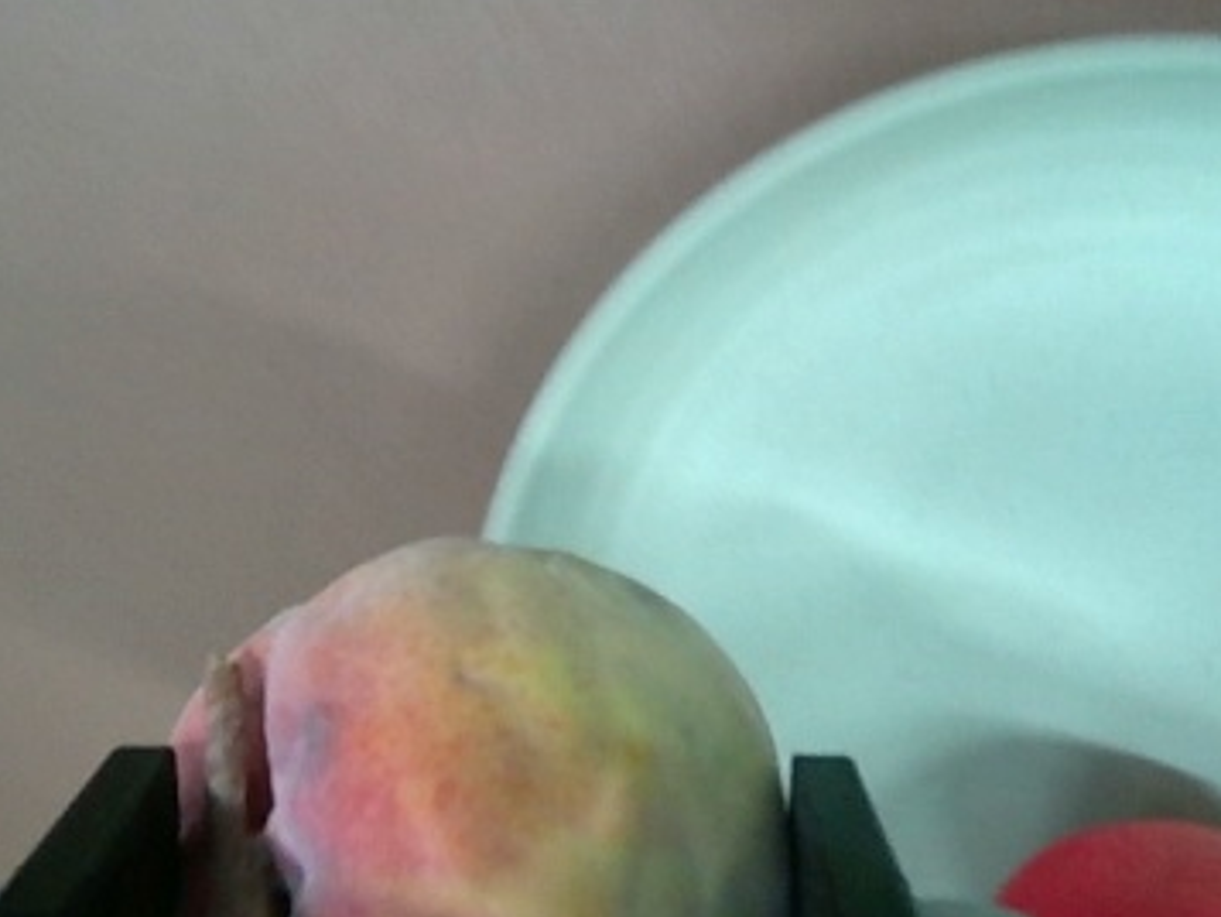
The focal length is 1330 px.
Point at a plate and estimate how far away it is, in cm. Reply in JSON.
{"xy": [1130, 422], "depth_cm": 23.5}
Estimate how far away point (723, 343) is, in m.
0.25
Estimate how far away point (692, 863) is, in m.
0.13
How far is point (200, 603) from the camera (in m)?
0.28
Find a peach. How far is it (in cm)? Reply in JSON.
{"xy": [483, 795], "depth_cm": 12.7}
